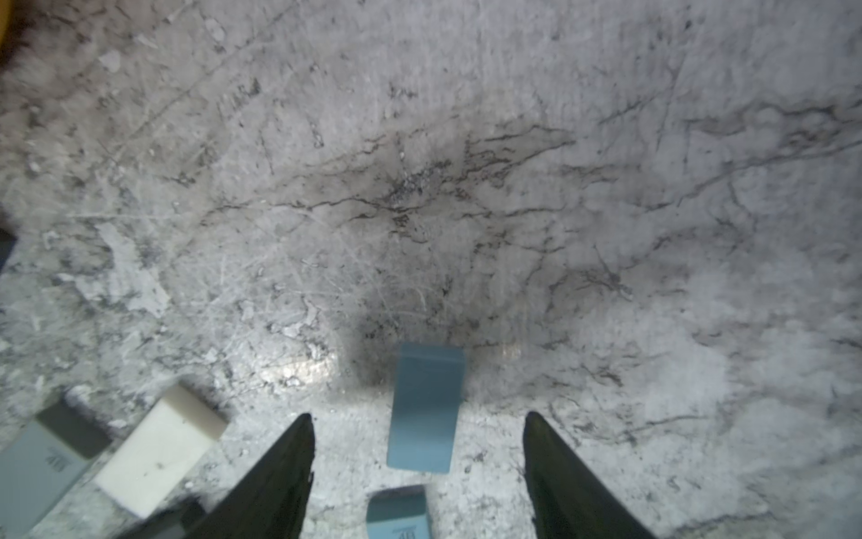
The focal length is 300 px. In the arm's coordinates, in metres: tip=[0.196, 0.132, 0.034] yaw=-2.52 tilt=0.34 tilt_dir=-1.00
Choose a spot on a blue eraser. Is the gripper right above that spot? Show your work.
Blue eraser: pixel (425, 406)
Spot straight below the gripper: (421, 404)
Gap right in the image ≈ 0.002 m
Gap up in the image ≈ -0.001 m
Image right, in the arm's axes = (cos(yaw), sin(yaw)) = (cos(-2.52), sin(-2.52)) = (-0.813, -0.582)
Image up, in the arm's axes = (-sin(yaw), cos(yaw)) = (0.582, -0.813)
Move = gap right * image right + gap up * image up = 0.002 * (-0.813, -0.582) + (-0.001) * (0.582, -0.813) = (-0.002, 0.000) m
Target = tip + move = (0.196, 0.132) + (-0.002, 0.000) = (0.194, 0.132) m
Distance to move = sqrt((-0.002)^2 + 0.000^2) = 0.002 m
Lined up (within 0.02 m)? 0.002 < 0.02, so yes
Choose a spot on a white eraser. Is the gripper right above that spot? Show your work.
White eraser: pixel (160, 447)
Spot straight below the gripper: (421, 404)
Gap right in the image ≈ -0.097 m
Gap up in the image ≈ -0.017 m
Image right, in the arm's axes = (cos(yaw), sin(yaw)) = (cos(-2.52), sin(-2.52)) = (-0.813, -0.582)
Image up, in the arm's axes = (-sin(yaw), cos(yaw)) = (0.582, -0.813)
Move = gap right * image right + gap up * image up = -0.097 * (-0.813, -0.582) + (-0.017) * (0.582, -0.813) = (0.069, 0.070) m
Target = tip + move = (0.196, 0.132) + (0.069, 0.070) = (0.265, 0.202) m
Distance to move = sqrt(0.069^2 + 0.070^2) = 0.098 m
Lined up (within 0.02 m)? 0.098 >= 0.02, so no
